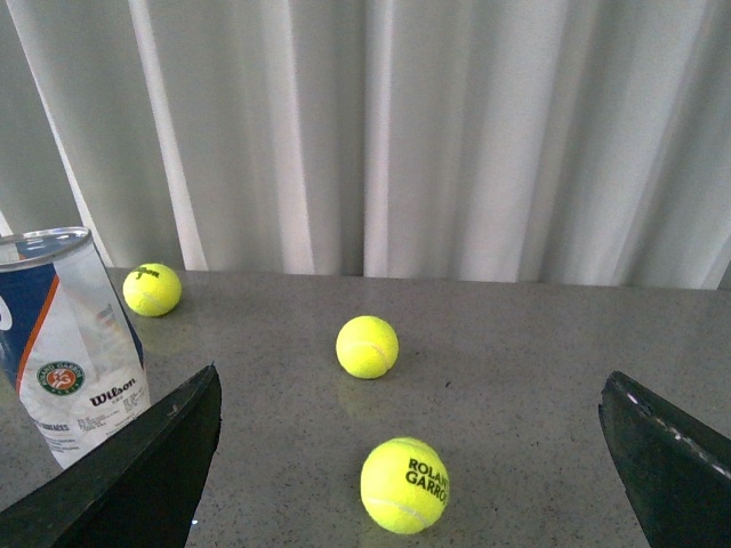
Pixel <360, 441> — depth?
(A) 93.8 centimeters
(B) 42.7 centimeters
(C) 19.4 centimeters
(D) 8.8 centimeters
B
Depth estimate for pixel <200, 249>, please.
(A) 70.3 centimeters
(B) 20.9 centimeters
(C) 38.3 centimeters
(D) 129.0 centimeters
A
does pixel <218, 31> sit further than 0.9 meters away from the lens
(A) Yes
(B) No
B
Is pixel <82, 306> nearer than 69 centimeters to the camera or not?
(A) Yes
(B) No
A
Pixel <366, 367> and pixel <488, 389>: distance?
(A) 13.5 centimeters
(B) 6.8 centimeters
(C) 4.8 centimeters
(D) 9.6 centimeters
A
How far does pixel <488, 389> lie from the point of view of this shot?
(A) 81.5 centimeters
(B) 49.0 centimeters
B
